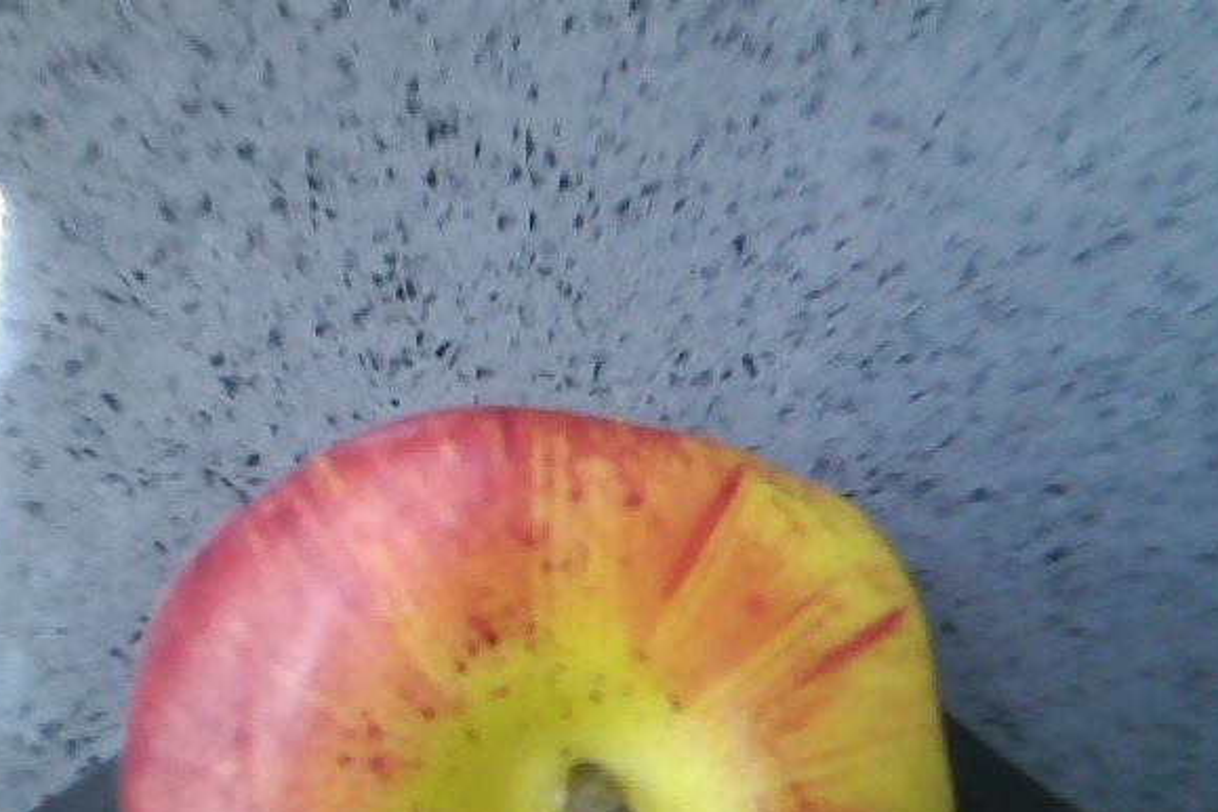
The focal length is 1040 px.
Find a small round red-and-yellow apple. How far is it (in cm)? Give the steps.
Pixel: (537, 705)
Opposite edges: (133, 708), (937, 708)
Size in the image = 937 - 133 = 804 px
Physical size: about 6.0 cm
Depth = focal length * physical size / size in the image = 1040 * 6.0 / 804 = 7.8 cm
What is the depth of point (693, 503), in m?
0.08
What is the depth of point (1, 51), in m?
0.15
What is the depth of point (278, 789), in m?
0.07
